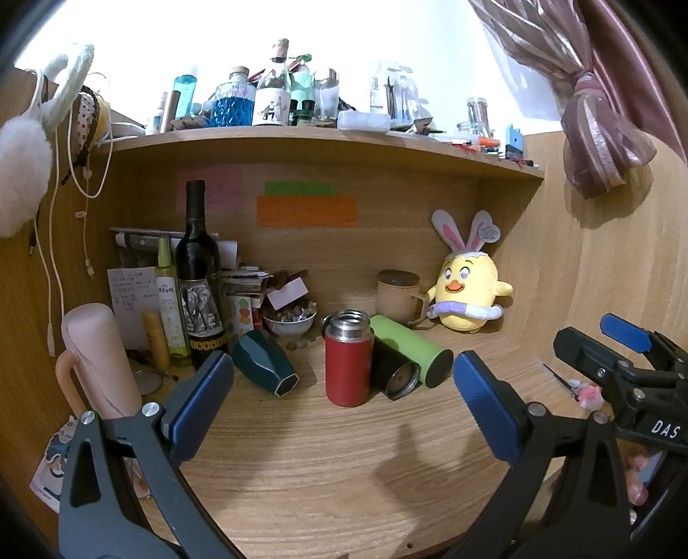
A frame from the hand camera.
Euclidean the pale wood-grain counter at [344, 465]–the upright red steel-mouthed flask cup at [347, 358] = 13 centimeters
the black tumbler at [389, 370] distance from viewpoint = 33 centimeters
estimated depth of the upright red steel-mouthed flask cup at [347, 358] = 31 centimeters
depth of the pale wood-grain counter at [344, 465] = 24 centimeters
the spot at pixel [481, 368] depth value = 9 centimeters
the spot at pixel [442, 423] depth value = 29 centimeters
